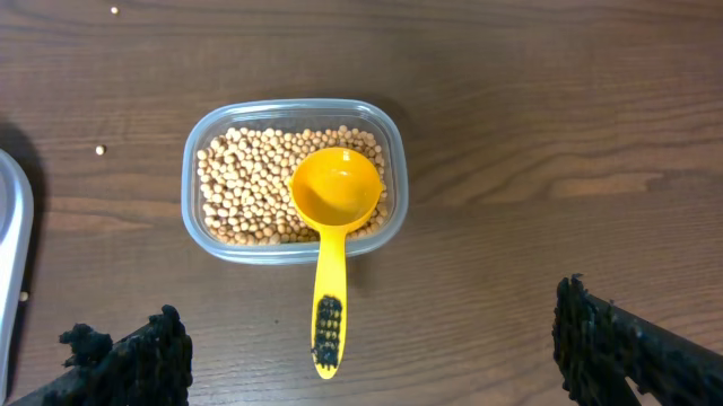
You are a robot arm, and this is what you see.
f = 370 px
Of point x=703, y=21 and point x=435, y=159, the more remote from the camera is point x=703, y=21.
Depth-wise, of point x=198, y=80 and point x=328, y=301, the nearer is point x=328, y=301.
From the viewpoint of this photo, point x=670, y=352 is 2.4 in away.
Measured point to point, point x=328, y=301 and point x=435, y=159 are 7.2 in apart.
